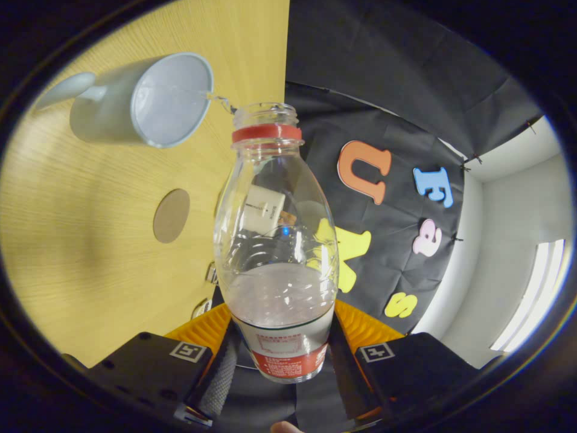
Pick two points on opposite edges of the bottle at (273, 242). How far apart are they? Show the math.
Real span ≈ 6.0 cm
Endpoints: (214, 244), (336, 241)
Apparent span = √((336 - 214)² + (244 - 241)²) = 122 px
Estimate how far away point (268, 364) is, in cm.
9.7
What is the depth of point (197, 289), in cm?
56.3
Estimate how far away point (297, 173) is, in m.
0.086
